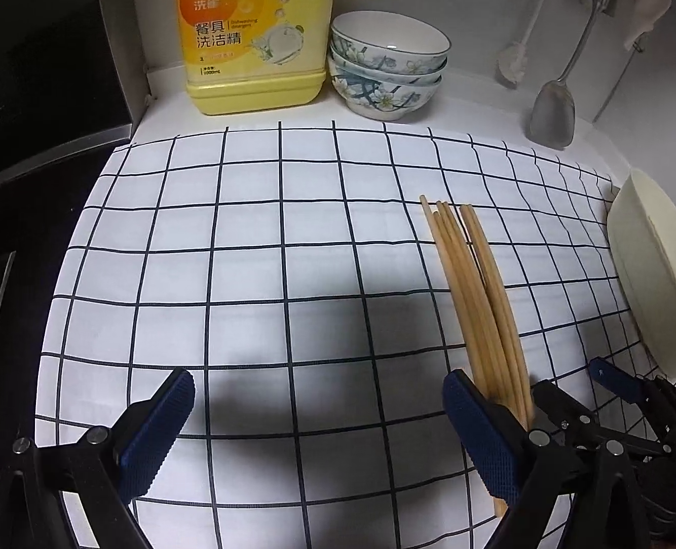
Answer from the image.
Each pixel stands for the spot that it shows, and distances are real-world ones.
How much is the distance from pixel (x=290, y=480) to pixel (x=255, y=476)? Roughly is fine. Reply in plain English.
Close to 2 cm.

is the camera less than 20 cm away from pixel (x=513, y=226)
Nope.

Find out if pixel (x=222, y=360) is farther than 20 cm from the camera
Nope.

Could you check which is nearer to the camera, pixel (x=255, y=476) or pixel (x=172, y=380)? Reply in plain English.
That's pixel (x=172, y=380).

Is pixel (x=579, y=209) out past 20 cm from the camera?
Yep.

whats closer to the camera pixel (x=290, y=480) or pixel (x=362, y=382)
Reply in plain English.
Going with pixel (x=290, y=480).

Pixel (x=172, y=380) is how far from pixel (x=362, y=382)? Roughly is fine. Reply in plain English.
I'd say 11 cm.

